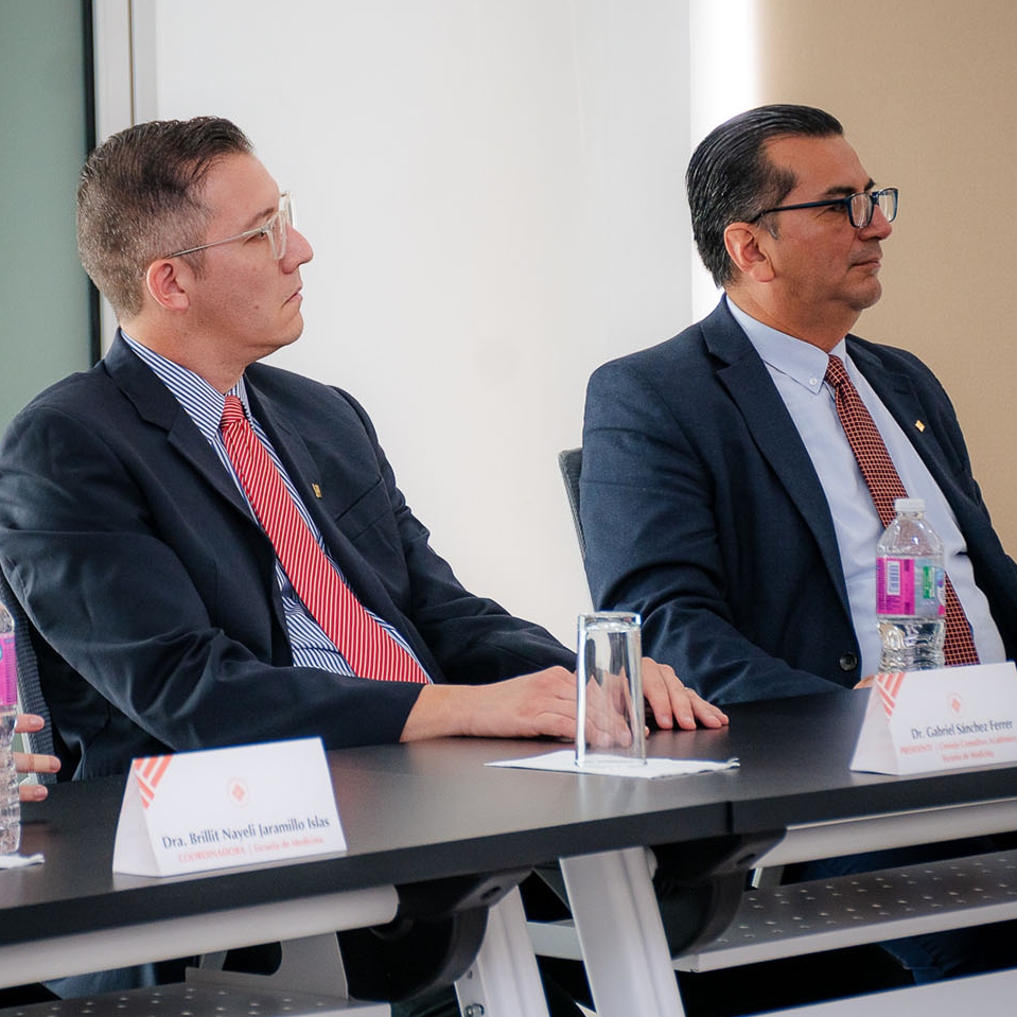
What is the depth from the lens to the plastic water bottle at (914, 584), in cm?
644.6
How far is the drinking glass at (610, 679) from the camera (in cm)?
556.6
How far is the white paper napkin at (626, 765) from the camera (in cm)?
549.3
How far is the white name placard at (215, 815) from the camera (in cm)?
513.6
